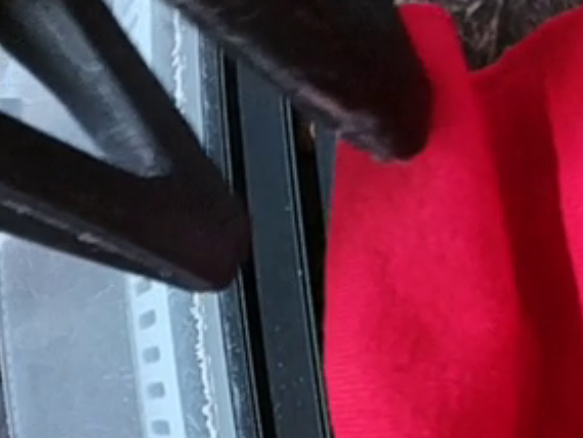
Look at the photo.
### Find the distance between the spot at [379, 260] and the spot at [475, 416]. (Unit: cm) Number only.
2.1

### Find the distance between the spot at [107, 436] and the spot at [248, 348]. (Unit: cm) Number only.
12.8

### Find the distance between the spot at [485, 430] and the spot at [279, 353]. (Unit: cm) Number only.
7.9

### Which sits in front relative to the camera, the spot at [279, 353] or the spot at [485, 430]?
spot at [485, 430]

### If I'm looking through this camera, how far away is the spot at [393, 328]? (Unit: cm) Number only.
7.9

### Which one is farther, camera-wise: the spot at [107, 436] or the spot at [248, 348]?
spot at [107, 436]

